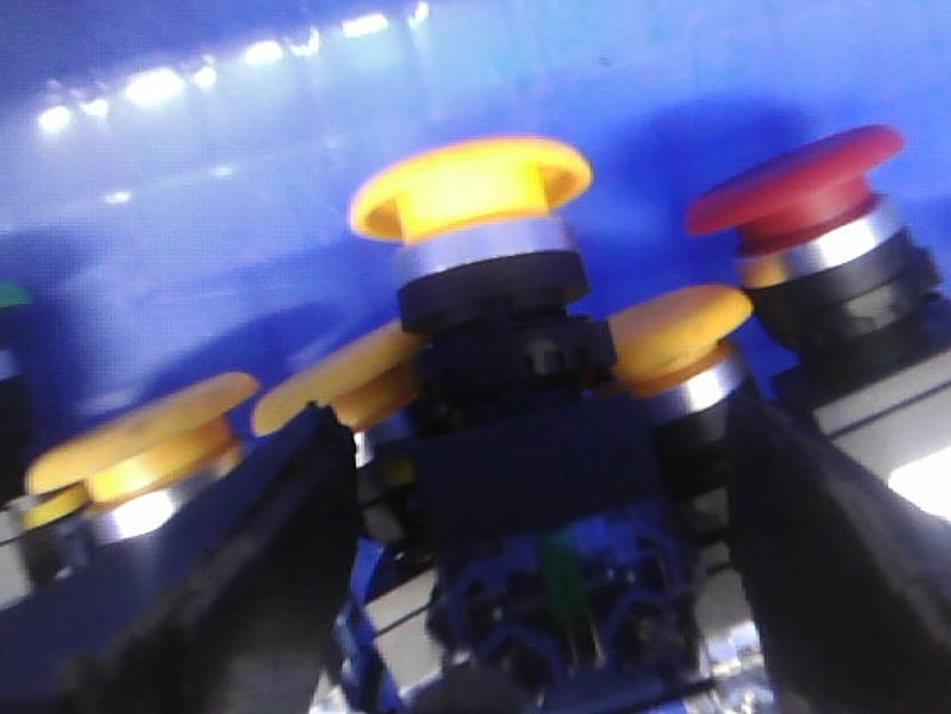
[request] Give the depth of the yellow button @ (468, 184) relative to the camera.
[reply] 4.8 inches
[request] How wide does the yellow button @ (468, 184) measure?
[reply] 0.5 inches
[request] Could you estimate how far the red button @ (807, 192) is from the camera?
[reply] 5.2 inches
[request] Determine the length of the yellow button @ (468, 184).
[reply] 1.4 inches
